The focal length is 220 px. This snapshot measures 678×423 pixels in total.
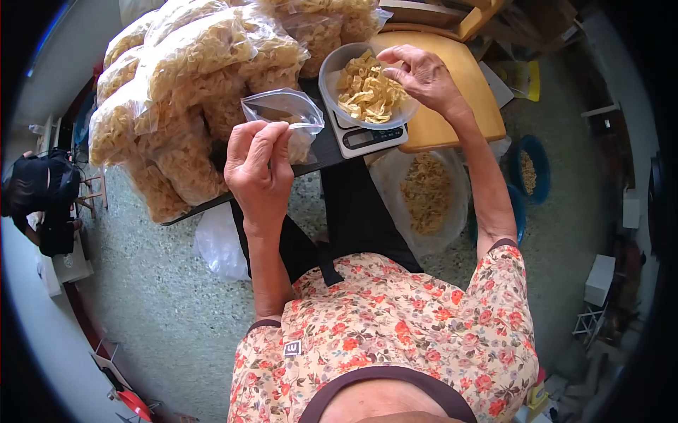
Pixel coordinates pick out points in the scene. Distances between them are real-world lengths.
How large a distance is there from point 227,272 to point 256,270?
0.613 metres

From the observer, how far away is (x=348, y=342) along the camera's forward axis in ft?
0.622

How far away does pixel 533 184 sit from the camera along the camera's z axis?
1.059m

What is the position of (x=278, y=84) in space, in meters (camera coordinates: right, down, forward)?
(-0.088, -0.186, 0.284)

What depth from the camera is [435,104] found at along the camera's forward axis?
23.3cm

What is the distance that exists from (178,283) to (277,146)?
1.143 meters

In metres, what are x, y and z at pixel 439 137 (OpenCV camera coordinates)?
(0.261, -0.174, 0.481)

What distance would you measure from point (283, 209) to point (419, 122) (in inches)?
16.85

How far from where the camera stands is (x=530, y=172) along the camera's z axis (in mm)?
1057

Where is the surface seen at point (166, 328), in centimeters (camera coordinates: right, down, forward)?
(-108.8, 78.5, 90.1)

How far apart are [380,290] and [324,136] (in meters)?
0.289

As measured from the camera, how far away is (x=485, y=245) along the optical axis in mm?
297

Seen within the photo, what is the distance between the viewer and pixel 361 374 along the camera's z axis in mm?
143

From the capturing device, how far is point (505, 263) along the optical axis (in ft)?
0.720

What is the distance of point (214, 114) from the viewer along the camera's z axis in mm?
295

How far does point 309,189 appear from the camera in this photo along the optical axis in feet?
2.963

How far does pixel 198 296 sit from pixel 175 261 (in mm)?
217

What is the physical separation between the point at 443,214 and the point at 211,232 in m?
1.011
